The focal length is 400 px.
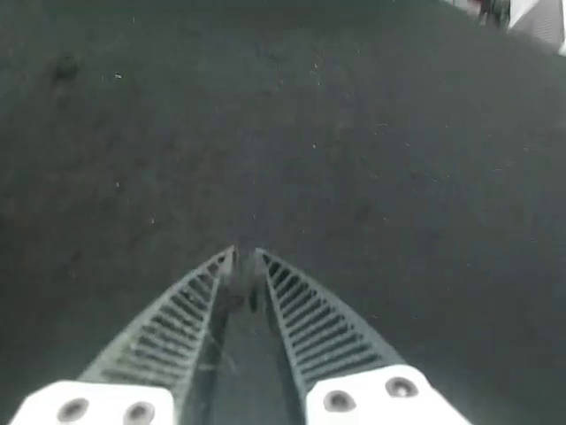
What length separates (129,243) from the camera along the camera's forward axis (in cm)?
23.2

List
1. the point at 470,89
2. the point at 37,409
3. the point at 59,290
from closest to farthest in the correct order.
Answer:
the point at 37,409 → the point at 59,290 → the point at 470,89

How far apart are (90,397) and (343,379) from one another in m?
0.049

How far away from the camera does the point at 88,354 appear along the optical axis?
206mm

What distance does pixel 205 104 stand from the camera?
27.9 centimetres

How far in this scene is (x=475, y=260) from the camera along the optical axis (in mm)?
254

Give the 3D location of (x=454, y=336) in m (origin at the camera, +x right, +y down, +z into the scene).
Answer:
(0.102, 0.074, 0.233)

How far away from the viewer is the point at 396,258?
0.249 metres

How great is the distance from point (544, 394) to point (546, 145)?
17.5cm

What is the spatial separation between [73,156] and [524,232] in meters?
0.294

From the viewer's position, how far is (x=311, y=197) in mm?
259

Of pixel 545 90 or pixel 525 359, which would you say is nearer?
pixel 525 359

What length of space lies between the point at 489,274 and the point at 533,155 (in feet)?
0.346

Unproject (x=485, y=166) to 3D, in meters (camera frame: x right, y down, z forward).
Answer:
(0.146, -0.030, 0.285)

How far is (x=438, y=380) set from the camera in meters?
0.221

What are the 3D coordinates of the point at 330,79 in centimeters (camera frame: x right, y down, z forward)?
(3.9, -9.7, 30.2)

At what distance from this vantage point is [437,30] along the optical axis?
337 millimetres

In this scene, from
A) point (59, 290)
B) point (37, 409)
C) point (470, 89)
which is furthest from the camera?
point (470, 89)

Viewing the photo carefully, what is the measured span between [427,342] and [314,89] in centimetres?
18.6

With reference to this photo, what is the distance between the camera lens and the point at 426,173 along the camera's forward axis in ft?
0.909

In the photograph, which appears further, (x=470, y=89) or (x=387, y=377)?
(x=470, y=89)

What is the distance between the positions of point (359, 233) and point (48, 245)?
18.2 cm

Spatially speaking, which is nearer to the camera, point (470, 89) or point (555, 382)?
point (555, 382)
